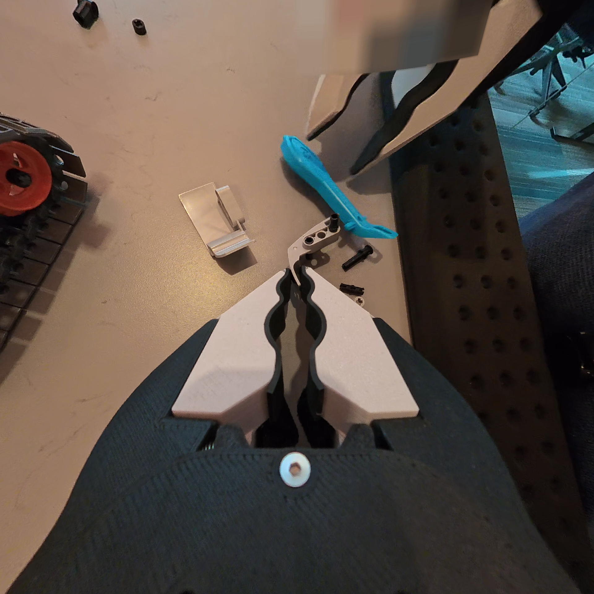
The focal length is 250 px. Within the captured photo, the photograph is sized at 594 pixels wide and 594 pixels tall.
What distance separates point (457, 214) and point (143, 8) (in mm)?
264

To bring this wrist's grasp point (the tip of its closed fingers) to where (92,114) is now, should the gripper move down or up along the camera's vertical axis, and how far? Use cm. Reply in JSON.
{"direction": "up", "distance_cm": 9.7}

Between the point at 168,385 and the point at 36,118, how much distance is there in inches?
7.41

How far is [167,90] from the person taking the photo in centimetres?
16.7

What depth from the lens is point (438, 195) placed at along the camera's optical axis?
0.584ft

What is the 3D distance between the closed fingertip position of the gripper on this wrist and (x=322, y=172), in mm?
69

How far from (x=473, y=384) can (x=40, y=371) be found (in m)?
0.239

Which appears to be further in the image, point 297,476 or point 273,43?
point 273,43

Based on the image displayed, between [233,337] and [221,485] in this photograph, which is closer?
[221,485]

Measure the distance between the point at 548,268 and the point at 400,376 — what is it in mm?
188

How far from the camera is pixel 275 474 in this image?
49 millimetres

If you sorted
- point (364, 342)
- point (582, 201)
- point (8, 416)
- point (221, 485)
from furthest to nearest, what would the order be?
point (582, 201), point (8, 416), point (364, 342), point (221, 485)

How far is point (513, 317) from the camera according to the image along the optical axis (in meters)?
0.172

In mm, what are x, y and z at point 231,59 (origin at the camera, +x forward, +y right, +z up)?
(183, -48, 174)

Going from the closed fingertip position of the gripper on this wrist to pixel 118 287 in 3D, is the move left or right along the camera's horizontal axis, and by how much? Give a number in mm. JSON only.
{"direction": "left", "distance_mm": 99}

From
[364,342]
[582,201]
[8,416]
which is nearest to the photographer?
[364,342]

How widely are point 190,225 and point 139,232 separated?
2.9 cm

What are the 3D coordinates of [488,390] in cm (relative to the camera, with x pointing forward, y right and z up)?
(15.6, 12.0, -5.8)

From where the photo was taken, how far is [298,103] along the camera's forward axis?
0.621 ft

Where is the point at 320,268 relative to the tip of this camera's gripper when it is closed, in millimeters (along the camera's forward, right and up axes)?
(17, 16, 4)

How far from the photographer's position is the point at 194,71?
0.174 m

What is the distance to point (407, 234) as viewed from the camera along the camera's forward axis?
0.178m

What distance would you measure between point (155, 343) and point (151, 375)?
0.073 m

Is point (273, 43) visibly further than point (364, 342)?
Yes

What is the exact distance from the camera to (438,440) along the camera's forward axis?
5.8 cm

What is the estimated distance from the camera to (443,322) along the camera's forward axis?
0.526ft

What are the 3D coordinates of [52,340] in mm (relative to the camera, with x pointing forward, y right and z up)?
(127, -125, -22)
